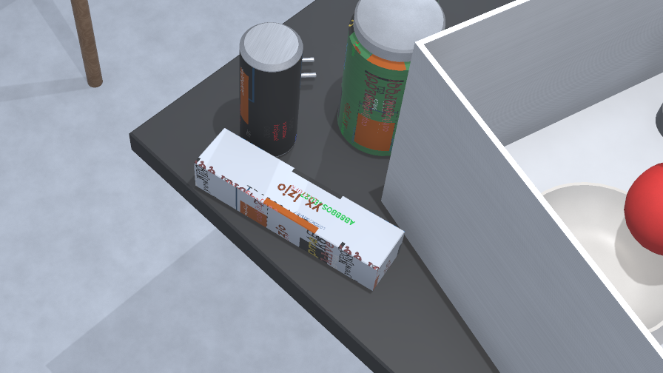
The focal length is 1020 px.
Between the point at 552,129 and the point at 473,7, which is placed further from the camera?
the point at 473,7

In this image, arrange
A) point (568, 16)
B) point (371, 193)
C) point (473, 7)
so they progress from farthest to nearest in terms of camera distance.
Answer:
point (473, 7), point (371, 193), point (568, 16)

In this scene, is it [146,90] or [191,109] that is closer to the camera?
[191,109]

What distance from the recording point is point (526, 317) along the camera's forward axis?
0.765 m

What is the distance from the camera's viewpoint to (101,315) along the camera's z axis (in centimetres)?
165.3

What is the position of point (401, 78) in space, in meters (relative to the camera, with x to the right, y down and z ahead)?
(0.058, -0.090, 0.854)

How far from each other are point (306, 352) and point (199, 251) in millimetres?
256

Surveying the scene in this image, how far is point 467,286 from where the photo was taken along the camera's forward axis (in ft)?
2.748

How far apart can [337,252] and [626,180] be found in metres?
0.293

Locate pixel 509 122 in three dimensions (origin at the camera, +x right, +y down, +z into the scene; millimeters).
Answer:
(162, -58, 932)

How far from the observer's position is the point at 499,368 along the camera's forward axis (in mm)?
845

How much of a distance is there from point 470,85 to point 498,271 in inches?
6.26

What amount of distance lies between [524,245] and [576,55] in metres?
0.246

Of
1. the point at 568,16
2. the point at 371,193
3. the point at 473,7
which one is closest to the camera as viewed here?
the point at 568,16

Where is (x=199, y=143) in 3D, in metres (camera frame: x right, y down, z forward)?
(-0.122, -0.039, 0.950)

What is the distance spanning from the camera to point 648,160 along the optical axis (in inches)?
38.29

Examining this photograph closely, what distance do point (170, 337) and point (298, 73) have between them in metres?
0.880

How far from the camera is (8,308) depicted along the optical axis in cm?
164.8

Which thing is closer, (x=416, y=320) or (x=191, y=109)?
(x=416, y=320)

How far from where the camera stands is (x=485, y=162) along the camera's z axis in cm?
72.4

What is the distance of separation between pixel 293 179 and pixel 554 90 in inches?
9.93

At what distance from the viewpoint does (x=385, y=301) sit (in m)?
0.876

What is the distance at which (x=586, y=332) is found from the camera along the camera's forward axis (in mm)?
694
